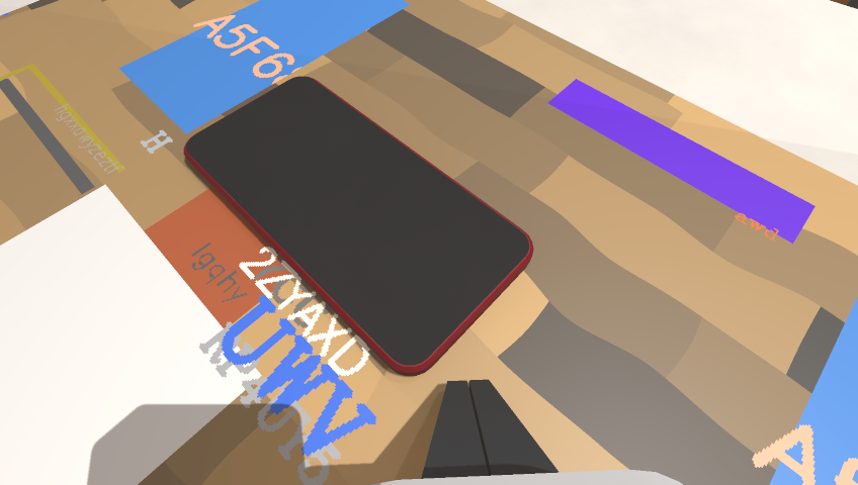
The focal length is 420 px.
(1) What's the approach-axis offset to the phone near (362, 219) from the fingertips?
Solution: Roughly 4.2 cm.
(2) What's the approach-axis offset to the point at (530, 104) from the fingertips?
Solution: Roughly 9.8 cm.
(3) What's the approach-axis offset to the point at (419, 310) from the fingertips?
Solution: Roughly 1.5 cm.
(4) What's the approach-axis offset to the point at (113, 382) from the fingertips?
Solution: Roughly 0.8 cm.
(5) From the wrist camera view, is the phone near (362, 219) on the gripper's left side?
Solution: Yes.
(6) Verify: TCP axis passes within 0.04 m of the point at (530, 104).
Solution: No.
